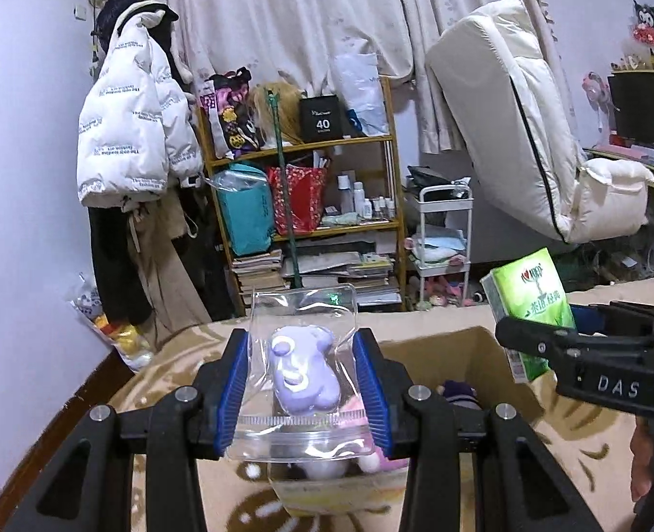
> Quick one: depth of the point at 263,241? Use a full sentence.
The range from the camera to the point at 263,241 is 108.3cm.
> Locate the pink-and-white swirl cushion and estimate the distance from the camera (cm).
I can't answer that: there isn't a pink-and-white swirl cushion in the photo.
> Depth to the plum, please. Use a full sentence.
I don't see a plum.
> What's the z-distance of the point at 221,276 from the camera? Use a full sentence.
Measured from the camera, the point at 221,276 is 117.5cm away.
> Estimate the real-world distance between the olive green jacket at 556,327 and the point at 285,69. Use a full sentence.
This image doesn't seem to have an olive green jacket in it.
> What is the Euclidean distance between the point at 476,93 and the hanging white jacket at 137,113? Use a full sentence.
A string stretched from the point at 476,93 to the hanging white jacket at 137,113 would measure 103.1cm.
